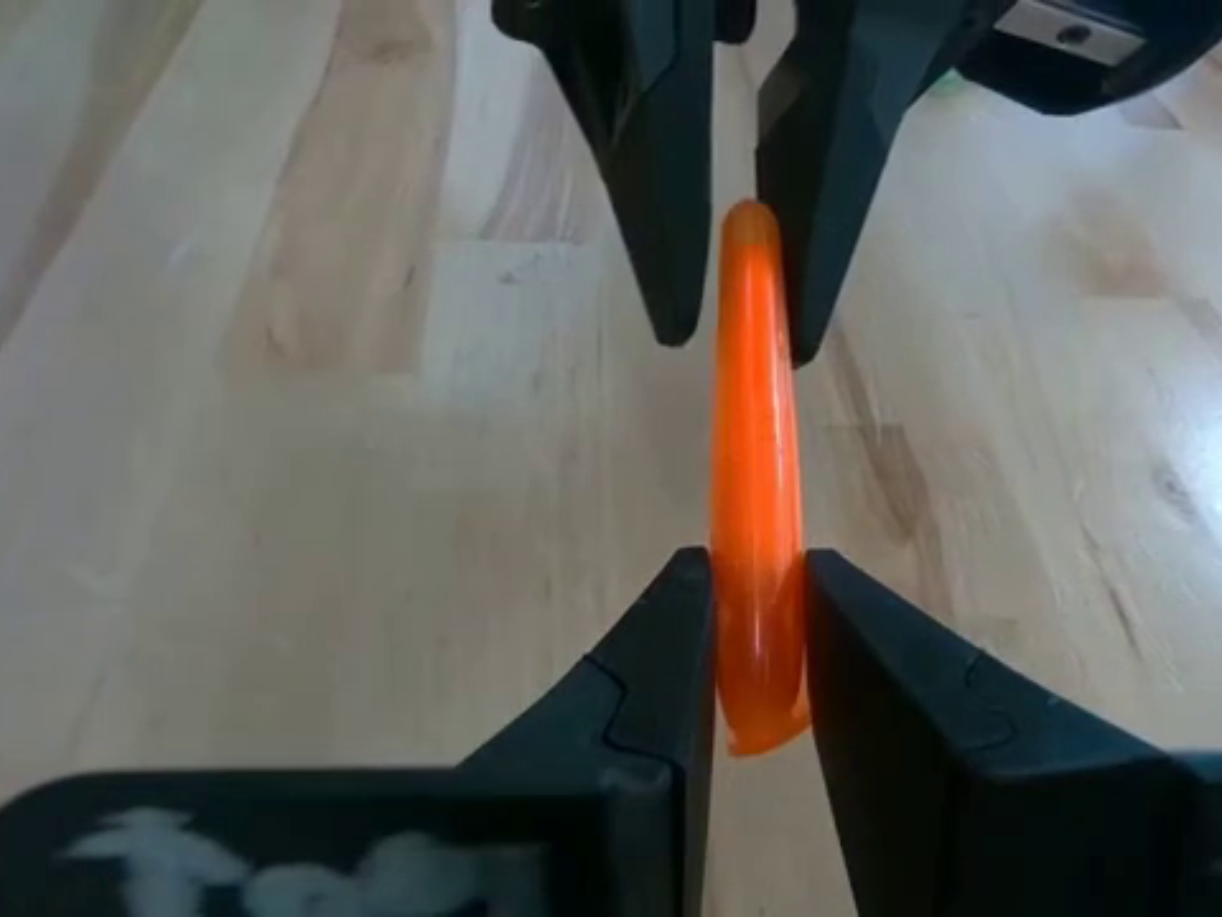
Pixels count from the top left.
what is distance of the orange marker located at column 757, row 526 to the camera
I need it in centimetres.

It's 11.0 cm away.

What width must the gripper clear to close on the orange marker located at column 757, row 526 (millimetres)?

12 mm, roughly.

